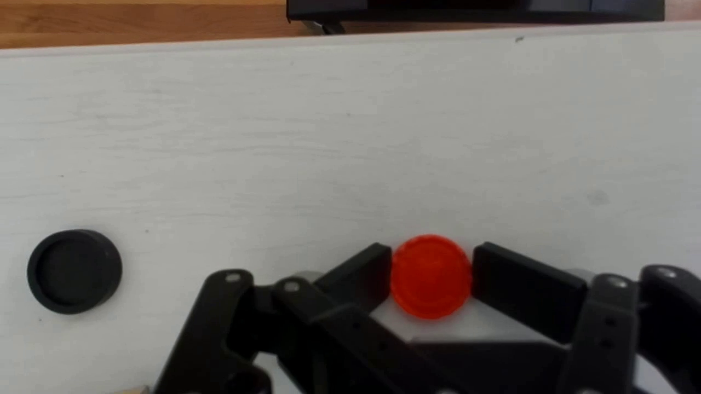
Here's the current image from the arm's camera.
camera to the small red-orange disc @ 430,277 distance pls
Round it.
The z-distance from the camera to the small red-orange disc @ 430,277 is 6 in.

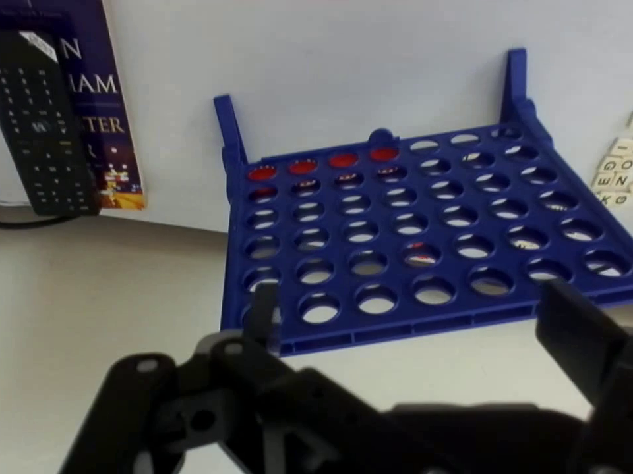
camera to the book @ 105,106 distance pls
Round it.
The z-distance from the camera to the book @ 105,106 is 16 in.

